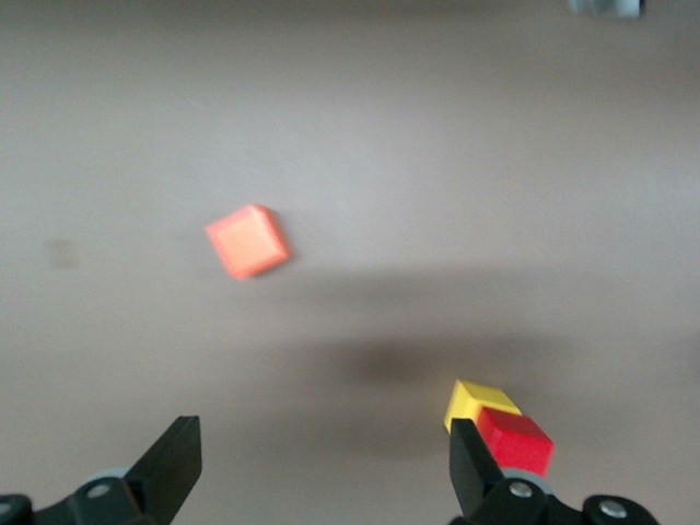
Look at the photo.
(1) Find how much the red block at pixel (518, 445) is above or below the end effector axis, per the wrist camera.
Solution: Down 0.098 metres.
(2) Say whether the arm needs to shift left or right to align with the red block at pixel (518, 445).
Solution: Right.
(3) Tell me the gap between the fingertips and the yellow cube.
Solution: Roughly 0.273 metres.
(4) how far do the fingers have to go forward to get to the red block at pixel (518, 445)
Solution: Roughly 0.171 metres.
